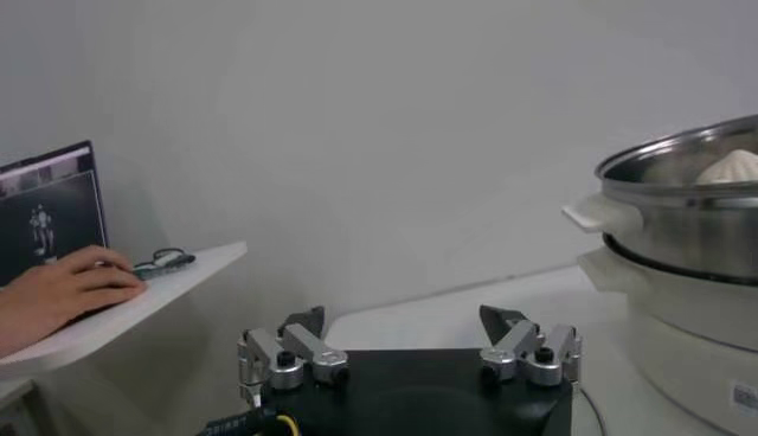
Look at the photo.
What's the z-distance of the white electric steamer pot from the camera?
Estimated at 0.296 m.

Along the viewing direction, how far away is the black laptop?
Roughly 0.730 m from the viewpoint.

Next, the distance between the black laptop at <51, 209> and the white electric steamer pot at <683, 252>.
I'd say 0.965 m.

